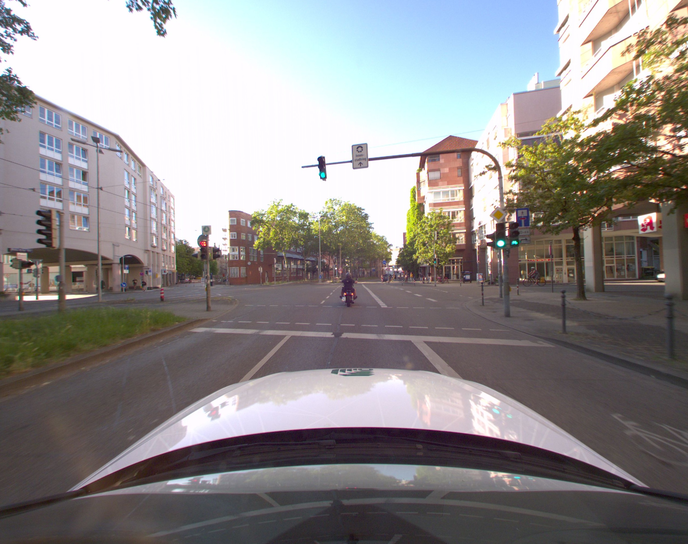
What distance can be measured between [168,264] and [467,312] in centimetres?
6171

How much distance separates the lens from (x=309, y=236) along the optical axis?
58.4 m

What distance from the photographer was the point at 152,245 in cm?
4460

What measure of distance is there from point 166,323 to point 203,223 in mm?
5556

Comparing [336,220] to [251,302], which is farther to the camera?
[336,220]

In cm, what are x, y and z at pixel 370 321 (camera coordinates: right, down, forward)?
(70, 159, 820)

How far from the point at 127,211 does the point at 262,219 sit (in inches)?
784

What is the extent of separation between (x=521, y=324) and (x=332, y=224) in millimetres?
42214

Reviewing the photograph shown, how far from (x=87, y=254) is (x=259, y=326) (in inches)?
1520

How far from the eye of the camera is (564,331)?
20.2 feet

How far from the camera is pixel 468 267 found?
42.3m

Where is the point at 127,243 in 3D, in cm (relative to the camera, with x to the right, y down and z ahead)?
(-3183, -376, 3704)

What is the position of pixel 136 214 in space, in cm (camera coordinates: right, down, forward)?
(-3325, -862, 4027)

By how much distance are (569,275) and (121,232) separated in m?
64.1

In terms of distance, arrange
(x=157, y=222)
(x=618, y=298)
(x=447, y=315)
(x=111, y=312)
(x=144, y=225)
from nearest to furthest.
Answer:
(x=111, y=312), (x=447, y=315), (x=618, y=298), (x=144, y=225), (x=157, y=222)

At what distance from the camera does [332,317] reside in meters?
9.13

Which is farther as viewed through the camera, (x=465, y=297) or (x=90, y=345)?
(x=465, y=297)

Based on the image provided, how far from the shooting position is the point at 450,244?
33.6m

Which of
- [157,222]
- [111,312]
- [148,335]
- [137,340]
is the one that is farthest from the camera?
[157,222]

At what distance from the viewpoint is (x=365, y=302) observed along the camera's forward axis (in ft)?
43.6

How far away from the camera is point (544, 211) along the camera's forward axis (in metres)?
12.4

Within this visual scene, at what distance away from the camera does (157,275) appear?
48.1m

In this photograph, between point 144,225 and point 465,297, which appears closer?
point 465,297
